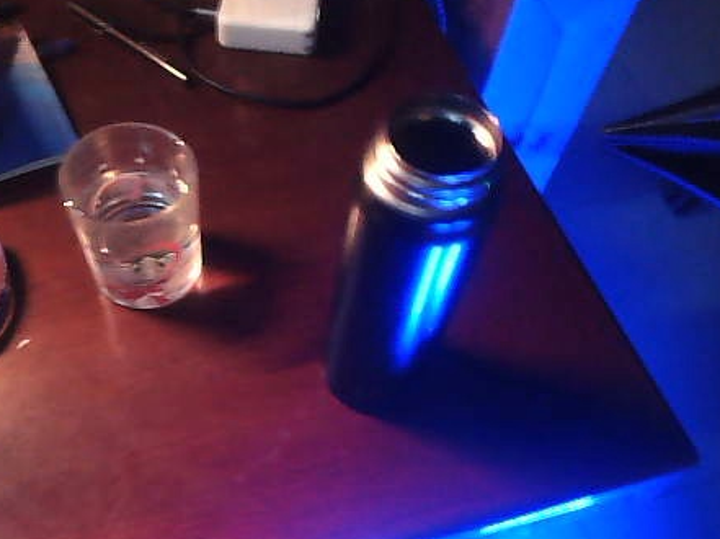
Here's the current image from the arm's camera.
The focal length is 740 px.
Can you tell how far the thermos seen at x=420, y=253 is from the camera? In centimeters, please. 31.9
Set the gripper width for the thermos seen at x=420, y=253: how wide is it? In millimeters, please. 58
